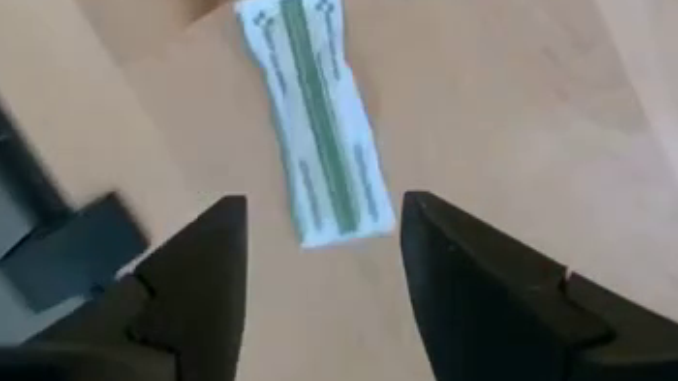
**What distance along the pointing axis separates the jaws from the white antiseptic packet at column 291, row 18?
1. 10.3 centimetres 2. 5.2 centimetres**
1

